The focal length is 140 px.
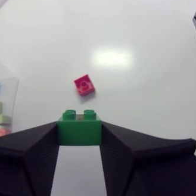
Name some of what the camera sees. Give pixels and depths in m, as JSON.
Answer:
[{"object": "green brick", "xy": [79, 127], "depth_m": 0.095}]

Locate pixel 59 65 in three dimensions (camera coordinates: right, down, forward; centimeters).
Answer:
(-9.1, -7.8, 30.4)

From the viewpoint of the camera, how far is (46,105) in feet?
0.927

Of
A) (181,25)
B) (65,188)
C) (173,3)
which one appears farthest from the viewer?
(173,3)

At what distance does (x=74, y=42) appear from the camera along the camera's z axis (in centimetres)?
31.5

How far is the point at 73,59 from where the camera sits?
0.303 m

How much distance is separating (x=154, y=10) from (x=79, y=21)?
22.6cm

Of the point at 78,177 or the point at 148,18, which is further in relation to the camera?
the point at 148,18

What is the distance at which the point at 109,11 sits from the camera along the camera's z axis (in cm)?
33.0

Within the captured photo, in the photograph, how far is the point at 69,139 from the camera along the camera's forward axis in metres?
0.096

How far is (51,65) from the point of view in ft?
1.005

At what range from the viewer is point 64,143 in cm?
9.6

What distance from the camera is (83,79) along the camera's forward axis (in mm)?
265

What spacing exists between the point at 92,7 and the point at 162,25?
0.696ft

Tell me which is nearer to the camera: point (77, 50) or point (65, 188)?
point (65, 188)

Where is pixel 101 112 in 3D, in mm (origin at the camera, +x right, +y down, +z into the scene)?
(6, 28, 264)

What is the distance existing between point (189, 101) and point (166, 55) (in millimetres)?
117

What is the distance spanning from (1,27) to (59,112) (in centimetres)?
47.1
